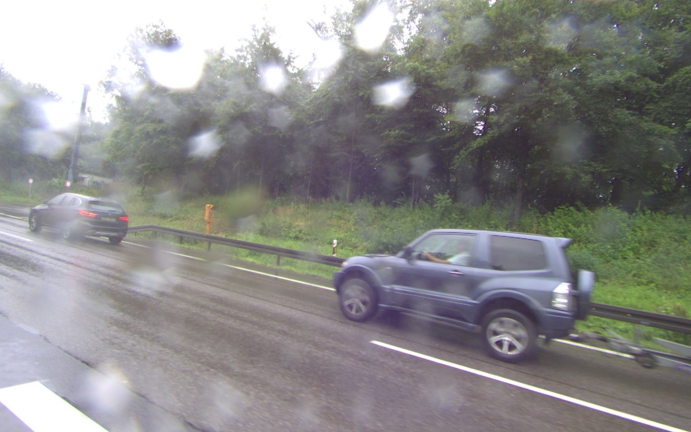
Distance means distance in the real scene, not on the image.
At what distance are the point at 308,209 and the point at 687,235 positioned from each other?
53.5 feet

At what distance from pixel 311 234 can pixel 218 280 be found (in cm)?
855

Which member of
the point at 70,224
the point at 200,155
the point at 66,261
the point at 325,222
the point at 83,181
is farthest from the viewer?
the point at 83,181

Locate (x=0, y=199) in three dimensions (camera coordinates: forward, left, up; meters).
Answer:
(41.98, 37.72, 1.75)

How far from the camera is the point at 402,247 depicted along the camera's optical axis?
1493cm

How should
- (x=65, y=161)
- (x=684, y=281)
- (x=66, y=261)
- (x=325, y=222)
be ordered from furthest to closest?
(x=65, y=161) → (x=325, y=222) → (x=684, y=281) → (x=66, y=261)

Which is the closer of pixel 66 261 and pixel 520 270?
pixel 520 270

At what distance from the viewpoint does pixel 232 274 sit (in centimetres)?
1057

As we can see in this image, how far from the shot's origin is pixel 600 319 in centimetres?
500

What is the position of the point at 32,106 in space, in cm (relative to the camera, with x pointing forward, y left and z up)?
(5024, 4055, 1357)

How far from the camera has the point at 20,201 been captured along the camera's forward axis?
140 feet

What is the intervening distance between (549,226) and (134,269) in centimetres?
1521

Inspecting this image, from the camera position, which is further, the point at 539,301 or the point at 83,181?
the point at 83,181

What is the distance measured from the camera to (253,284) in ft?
29.8

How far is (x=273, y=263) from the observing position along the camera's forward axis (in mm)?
14473

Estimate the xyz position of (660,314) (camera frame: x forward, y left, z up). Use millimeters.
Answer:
(8176, -6809, -2049)

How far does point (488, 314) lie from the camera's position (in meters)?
5.66

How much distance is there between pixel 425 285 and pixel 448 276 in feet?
1.40

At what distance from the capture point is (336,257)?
14952 mm

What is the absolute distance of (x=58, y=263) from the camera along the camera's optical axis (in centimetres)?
866

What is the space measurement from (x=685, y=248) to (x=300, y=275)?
1269 cm

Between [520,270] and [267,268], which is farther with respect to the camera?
[267,268]

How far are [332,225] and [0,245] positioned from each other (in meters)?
12.3
